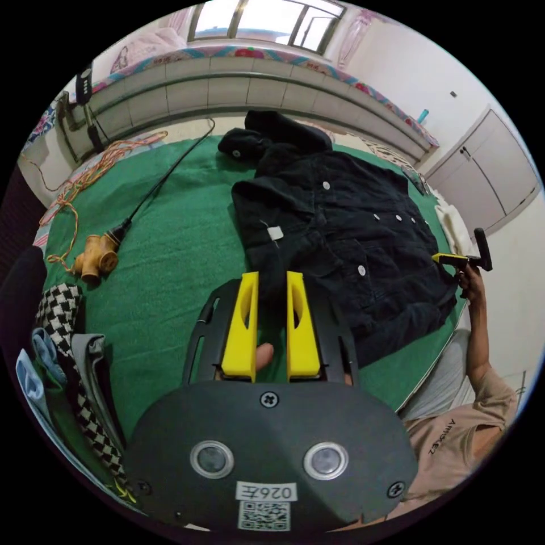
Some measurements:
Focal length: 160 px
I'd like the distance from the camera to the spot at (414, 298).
That's 257 millimeters.
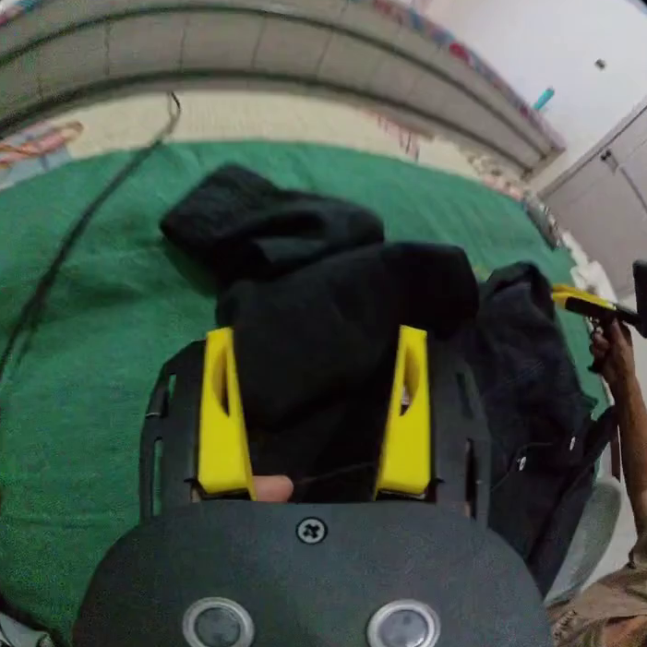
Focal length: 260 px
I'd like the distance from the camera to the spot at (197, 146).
That's 224 millimeters.
